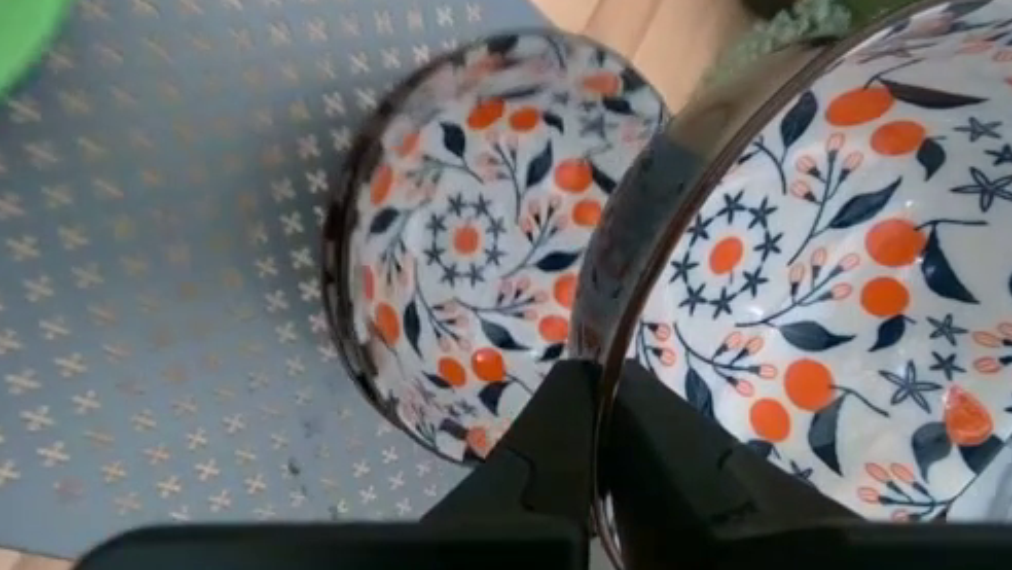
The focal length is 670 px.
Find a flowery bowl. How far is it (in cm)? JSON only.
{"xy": [441, 359], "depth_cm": 17.9}
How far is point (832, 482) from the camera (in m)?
0.152
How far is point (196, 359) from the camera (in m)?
0.200
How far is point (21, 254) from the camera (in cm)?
17.2
